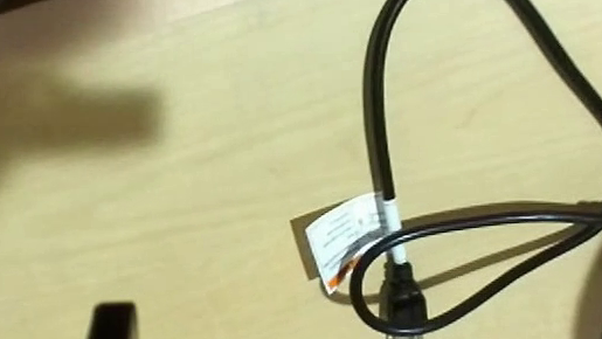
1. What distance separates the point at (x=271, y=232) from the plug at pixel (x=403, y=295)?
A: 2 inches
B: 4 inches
B
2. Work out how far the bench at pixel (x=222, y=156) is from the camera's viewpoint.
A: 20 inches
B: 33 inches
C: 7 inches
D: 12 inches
A
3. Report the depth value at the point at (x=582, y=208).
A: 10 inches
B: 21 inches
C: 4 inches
B
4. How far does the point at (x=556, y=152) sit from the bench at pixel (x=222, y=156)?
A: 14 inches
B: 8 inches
B
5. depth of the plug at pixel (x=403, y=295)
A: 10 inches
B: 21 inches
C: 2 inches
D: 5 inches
B
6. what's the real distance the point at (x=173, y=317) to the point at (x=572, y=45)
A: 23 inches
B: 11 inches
B
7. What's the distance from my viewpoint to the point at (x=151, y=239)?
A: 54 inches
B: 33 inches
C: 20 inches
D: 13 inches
C
